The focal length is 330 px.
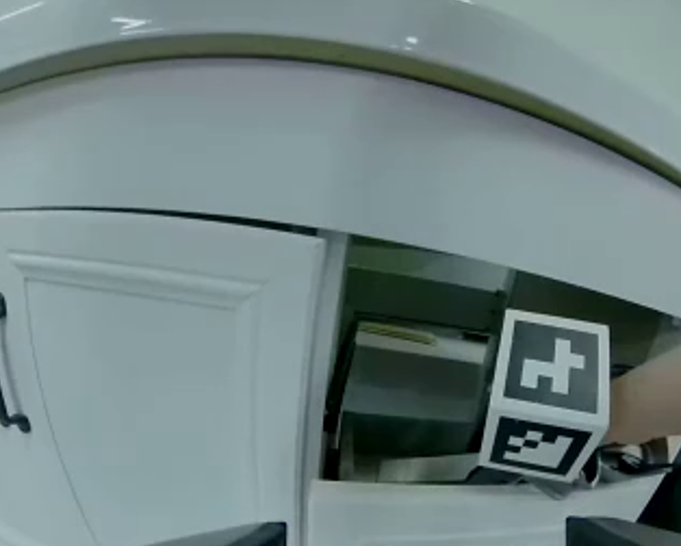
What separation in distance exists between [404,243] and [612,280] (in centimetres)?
13.7

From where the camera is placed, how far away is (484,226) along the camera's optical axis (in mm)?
174

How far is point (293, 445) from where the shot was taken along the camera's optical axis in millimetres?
206

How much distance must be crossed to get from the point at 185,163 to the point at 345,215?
0.098 m

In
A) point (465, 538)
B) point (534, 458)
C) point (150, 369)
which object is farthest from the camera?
point (150, 369)

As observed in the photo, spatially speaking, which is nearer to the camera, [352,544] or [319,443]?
[352,544]

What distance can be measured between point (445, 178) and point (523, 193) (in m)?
0.045

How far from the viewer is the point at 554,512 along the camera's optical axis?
155 millimetres

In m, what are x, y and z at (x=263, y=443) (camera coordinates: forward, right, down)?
(0.209, -0.058, 0.111)

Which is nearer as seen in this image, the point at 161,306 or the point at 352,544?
the point at 352,544

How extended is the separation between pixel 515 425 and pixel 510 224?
0.113 metres

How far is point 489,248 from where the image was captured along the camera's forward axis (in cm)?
17.5

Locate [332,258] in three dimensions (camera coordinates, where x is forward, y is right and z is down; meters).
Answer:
(0.199, -0.004, -0.008)

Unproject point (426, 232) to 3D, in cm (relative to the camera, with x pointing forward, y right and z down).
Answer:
(18.0, 4.6, -2.3)

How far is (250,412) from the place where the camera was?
8.15 inches

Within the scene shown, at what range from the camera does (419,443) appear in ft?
1.301

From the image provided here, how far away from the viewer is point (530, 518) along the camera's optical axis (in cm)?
15.7

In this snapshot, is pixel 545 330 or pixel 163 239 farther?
pixel 163 239

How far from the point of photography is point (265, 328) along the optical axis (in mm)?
198

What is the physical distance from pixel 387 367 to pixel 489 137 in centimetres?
55.6

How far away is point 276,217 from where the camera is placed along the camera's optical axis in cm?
19.1

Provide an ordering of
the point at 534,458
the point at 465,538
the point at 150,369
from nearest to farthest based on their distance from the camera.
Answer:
the point at 534,458 < the point at 465,538 < the point at 150,369

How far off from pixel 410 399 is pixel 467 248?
53.6 centimetres
